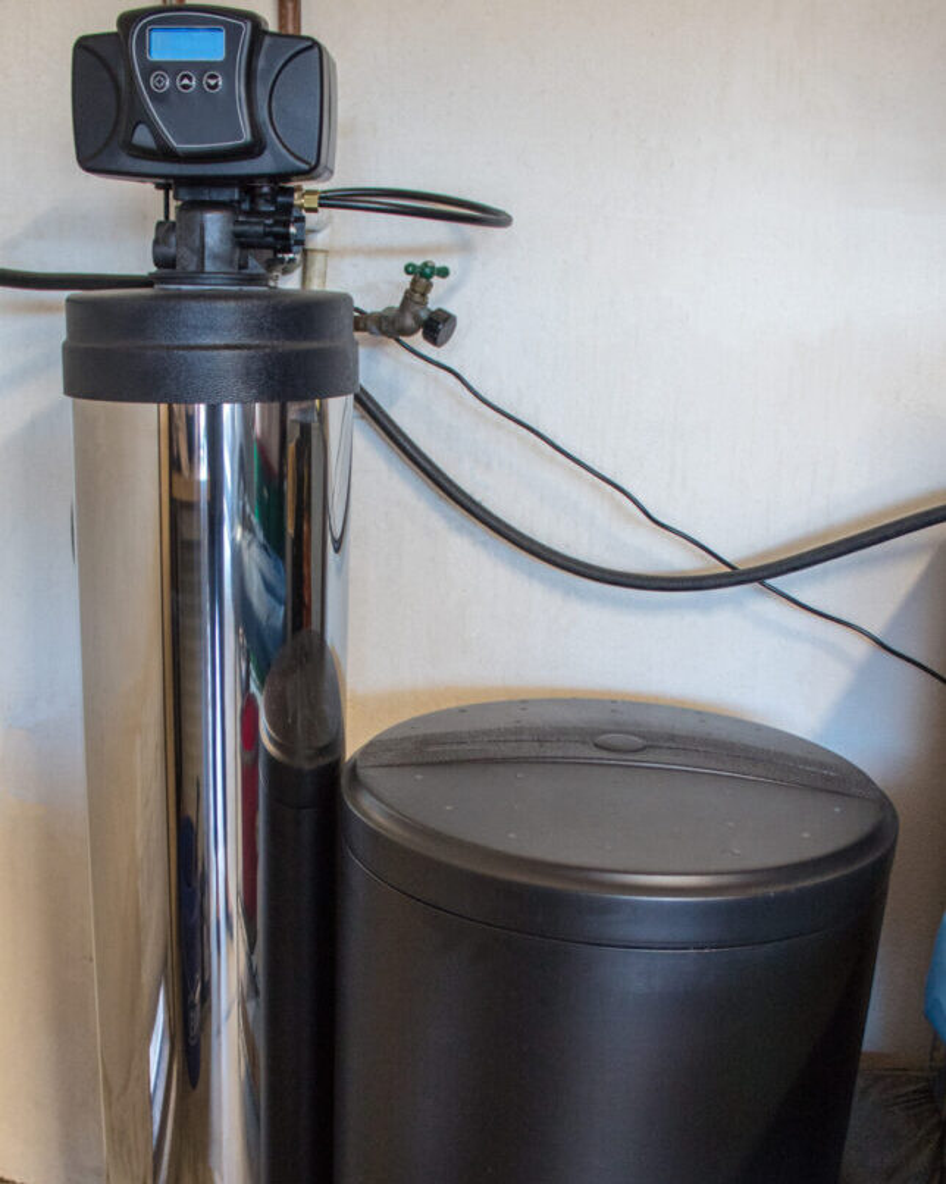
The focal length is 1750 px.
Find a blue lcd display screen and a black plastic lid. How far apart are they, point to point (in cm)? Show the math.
Blue lcd display screen: pixel (187, 43), depth ~ 149.5 cm
Black plastic lid: pixel (620, 823), depth ~ 147.7 cm
Difference in the image plane ~ 76.1 cm
Depth difference = 149.5 - 147.7 = 1.8 cm
Distance = sqrt(difference in the image plane**2 + depth difference**2) = sqrt(76.1**2 + 1.8**2) = 76.1 cm
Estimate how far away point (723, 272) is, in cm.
182.1
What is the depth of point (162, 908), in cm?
164.1
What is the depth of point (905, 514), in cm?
185.4
